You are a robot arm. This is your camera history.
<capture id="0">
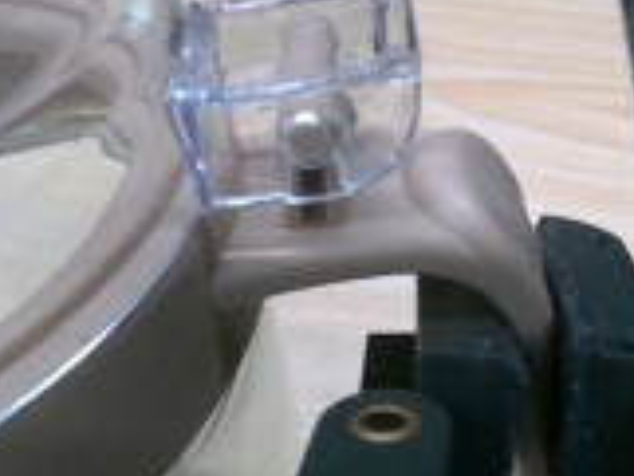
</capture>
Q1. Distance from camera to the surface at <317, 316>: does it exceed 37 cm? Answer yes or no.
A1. no

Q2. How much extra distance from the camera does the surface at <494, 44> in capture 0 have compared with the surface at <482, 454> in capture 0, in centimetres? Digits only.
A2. 15.9

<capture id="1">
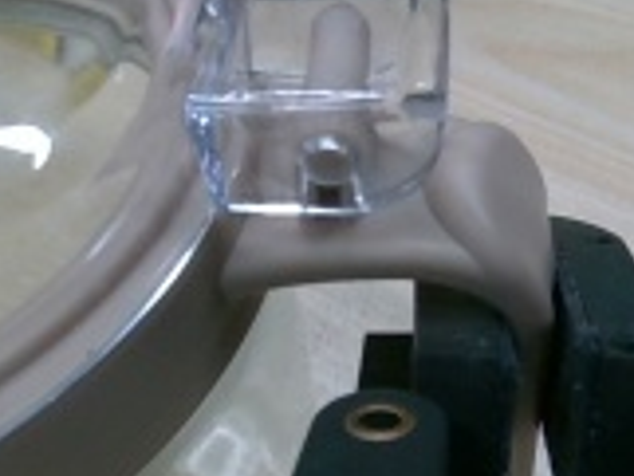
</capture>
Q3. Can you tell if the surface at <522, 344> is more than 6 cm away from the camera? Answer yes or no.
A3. yes

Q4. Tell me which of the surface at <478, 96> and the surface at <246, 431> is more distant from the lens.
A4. surface at <478, 96>

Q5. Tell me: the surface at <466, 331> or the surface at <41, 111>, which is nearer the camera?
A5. surface at <466, 331>

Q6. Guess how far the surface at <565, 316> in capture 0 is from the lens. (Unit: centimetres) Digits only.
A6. 8.2

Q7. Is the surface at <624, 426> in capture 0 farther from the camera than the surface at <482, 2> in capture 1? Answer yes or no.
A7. no

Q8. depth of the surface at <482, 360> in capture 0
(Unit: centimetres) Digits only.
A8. 7.8

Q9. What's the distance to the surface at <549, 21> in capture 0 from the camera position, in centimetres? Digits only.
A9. 24.3

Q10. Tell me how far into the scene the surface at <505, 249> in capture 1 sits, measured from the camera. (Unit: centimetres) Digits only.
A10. 8.3

